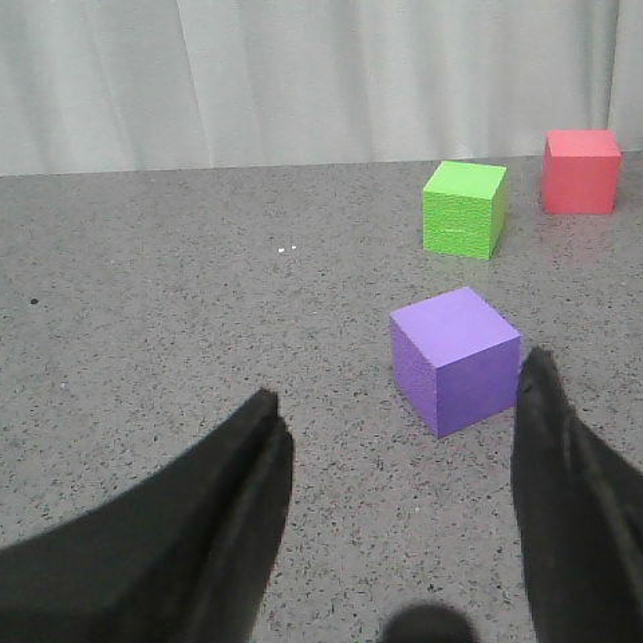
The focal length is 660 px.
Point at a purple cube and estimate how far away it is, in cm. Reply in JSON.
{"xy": [456, 348], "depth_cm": 38.4}
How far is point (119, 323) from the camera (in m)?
0.515
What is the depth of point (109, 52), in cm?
66.9
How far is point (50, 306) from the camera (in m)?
0.537
